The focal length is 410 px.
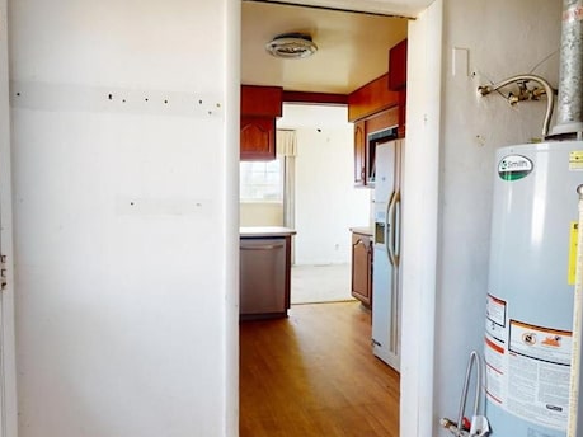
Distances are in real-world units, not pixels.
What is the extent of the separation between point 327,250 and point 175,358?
607 centimetres

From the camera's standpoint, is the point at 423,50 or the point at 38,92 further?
the point at 423,50

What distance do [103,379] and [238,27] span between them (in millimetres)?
1286

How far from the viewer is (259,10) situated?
2.22 metres

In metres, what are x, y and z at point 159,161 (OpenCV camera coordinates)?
(-0.45, -0.19, 1.36)

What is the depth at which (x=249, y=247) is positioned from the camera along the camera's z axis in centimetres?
389

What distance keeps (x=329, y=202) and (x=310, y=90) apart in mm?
3412

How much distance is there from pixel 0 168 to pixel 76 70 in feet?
1.28

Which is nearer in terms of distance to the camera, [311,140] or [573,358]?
[573,358]

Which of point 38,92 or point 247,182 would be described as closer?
point 38,92

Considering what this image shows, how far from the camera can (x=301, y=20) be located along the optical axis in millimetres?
2395

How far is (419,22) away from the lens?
164cm

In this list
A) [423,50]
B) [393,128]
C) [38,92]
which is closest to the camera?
[38,92]

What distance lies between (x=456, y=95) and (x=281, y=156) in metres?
5.32

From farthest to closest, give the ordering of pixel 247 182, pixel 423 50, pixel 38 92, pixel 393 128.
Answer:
pixel 247 182 > pixel 393 128 > pixel 423 50 > pixel 38 92

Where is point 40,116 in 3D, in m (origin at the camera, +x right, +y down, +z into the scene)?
(-0.80, -0.33, 1.24)

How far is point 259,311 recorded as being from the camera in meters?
3.98

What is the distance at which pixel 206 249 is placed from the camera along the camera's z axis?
1.42 m

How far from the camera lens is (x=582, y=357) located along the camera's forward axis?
130 centimetres

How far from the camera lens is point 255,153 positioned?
4.14 meters

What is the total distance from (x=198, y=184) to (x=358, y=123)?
2.92 meters

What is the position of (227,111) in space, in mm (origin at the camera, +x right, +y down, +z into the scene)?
(-222, -371, 1393)

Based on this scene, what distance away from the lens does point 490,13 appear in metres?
1.71
